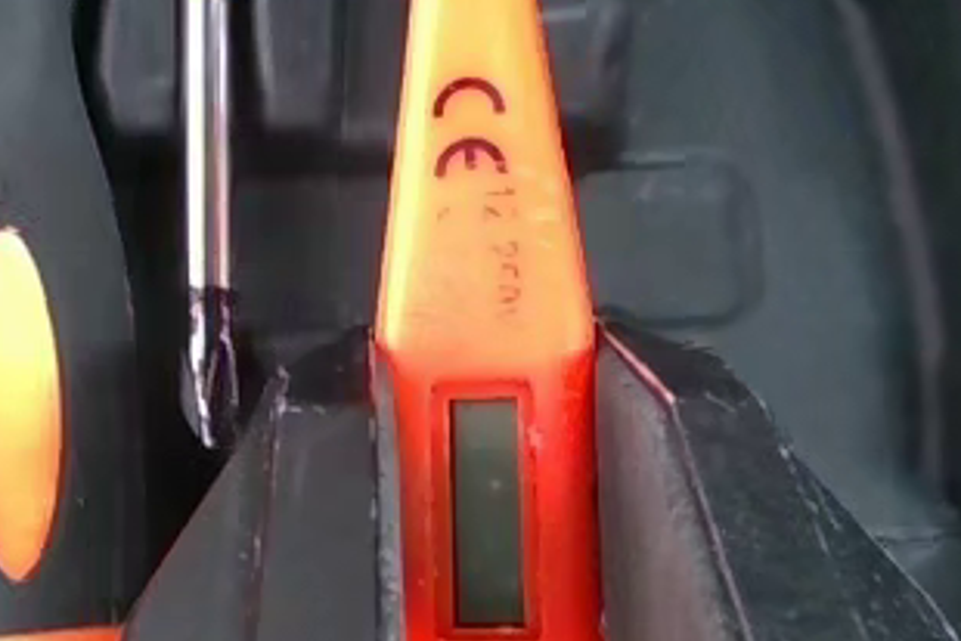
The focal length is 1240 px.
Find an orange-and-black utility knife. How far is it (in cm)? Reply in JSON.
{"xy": [488, 308], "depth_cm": 9.2}
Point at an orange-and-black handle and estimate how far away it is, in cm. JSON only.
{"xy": [10, 391], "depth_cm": 10.6}
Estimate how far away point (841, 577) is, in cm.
6.7
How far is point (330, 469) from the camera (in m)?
0.075
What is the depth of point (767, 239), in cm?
14.0
